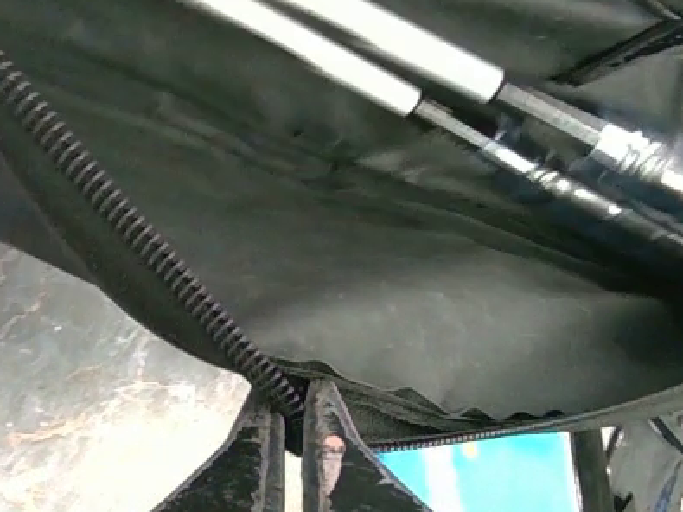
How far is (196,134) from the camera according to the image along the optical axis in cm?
24.0

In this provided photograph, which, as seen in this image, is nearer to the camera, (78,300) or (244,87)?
(244,87)

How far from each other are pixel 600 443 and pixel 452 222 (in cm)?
26.2

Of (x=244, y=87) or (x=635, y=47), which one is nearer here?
(x=244, y=87)

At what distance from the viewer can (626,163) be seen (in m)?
0.237

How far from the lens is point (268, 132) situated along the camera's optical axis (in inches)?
9.56

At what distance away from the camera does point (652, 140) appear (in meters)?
0.235

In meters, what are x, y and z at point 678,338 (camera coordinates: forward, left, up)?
(0.259, -0.115, -0.028)

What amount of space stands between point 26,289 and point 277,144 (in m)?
0.113

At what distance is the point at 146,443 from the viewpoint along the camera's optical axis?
0.965ft

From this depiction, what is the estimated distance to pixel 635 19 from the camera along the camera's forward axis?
0.252 m

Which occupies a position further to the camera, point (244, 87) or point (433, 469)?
point (433, 469)

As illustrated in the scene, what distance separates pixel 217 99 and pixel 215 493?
169mm

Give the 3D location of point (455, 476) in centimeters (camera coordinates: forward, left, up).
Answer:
(35.2, -5.4, -10.5)

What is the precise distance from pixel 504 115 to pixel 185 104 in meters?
0.099

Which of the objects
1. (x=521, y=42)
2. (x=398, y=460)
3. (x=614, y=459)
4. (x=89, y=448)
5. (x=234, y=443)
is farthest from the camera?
(x=614, y=459)

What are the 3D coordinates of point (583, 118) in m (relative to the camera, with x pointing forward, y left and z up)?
(0.233, -0.073, 0.041)

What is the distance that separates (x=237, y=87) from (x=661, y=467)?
41.3 centimetres

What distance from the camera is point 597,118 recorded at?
9.24 inches

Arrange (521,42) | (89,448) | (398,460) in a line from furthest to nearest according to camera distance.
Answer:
1. (398,460)
2. (89,448)
3. (521,42)

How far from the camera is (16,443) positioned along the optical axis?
26.4 cm

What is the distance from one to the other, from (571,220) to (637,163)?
3.1 cm

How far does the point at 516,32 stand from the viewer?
246mm
